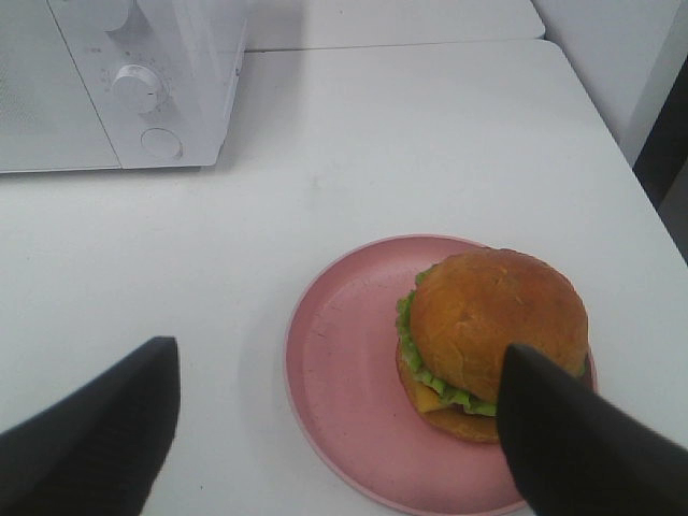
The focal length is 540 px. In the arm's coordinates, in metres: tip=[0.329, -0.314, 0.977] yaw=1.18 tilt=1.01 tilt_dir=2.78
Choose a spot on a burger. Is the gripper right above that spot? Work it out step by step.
Burger: pixel (489, 324)
Spot straight below the gripper: below the image
Offset right in the image ≈ 0.076 m
Offset up in the image ≈ 0.090 m
Image right, in the arm's axes = (cos(yaw), sin(yaw)) = (cos(1.18), sin(1.18)) = (0.381, 0.925)
Image up, in the arm's axes = (-sin(yaw), cos(yaw)) = (-0.925, 0.381)
Move = offset right × image right + offset up × image up = 0.076 × (0.381, 0.925) + 0.090 × (-0.925, 0.381) = (-0.054, 0.105) m
New position = tip + move = (0.329, -0.314) + (-0.054, 0.105) = (0.275, -0.209) m
Distance to move = √((-0.054)² + 0.105²) = 0.118 m
Lined up (within 0.02 m)? 0.118 ≥ 0.02, so no
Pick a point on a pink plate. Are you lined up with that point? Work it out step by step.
Pink plate: pixel (344, 376)
Spot straight below the gripper: below the image
Offset right in the image ≈ -0.004 m
Offset up in the image ≈ 0.099 m
Image right, in the arm's axes = (cos(yaw), sin(yaw)) = (cos(1.18), sin(1.18)) = (0.381, 0.925)
Image up, in the arm's axes = (-sin(yaw), cos(yaw)) = (-0.925, 0.381)
Move = offset right × image right + offset up × image up = -0.004 × (0.381, 0.925) + 0.099 × (-0.925, 0.381) = (-0.093, 0.034) m
New position = tip + move = (0.329, -0.314) + (-0.093, 0.034) = (0.236, -0.280) m
Distance to move = √((-0.093)² + 0.034²) = 0.099 m
Lined up (within 0.02 m)? 0.099 ≥ 0.02, so no
